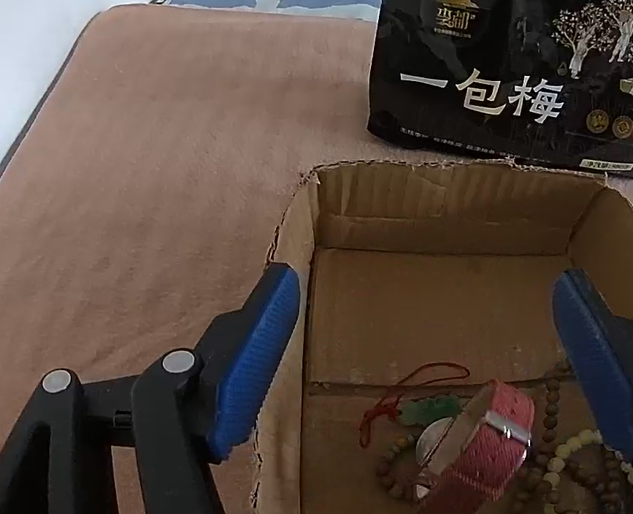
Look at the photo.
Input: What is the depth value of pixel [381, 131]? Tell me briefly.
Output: The depth is 30.3 cm.
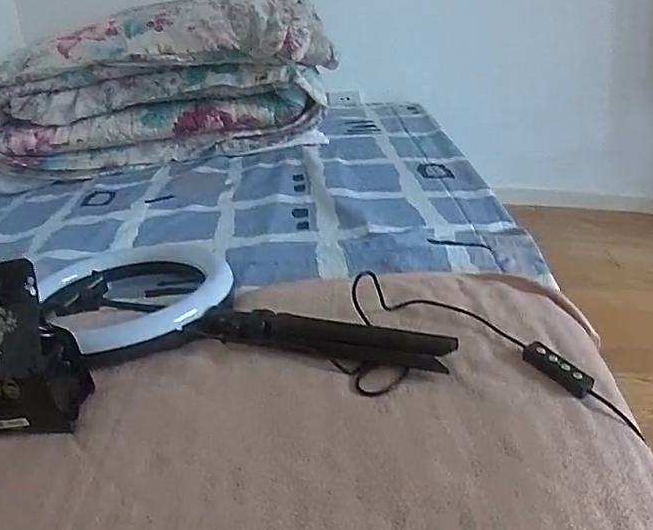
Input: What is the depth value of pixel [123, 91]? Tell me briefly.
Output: The depth is 113.8 cm.
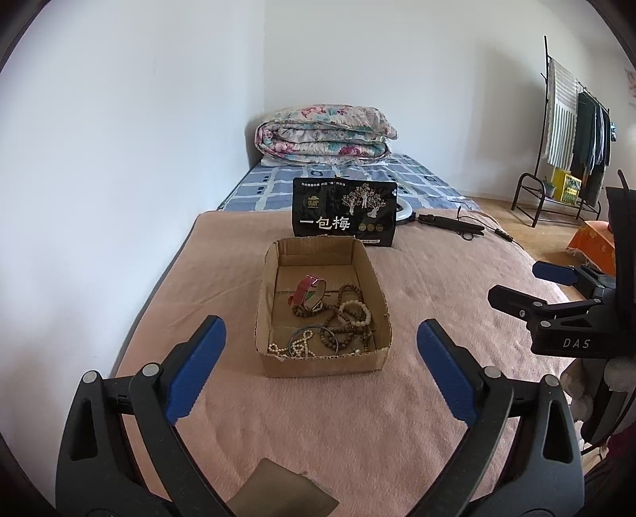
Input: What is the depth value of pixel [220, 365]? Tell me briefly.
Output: The depth is 30.6 cm.
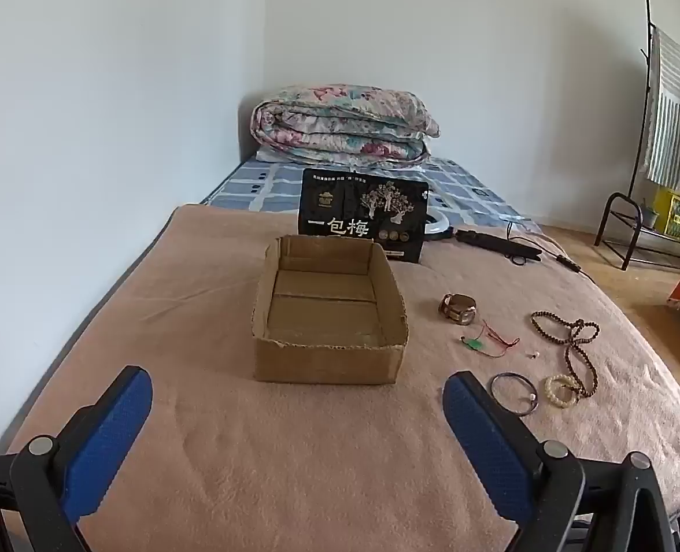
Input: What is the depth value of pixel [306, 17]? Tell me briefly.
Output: The depth is 143.9 cm.
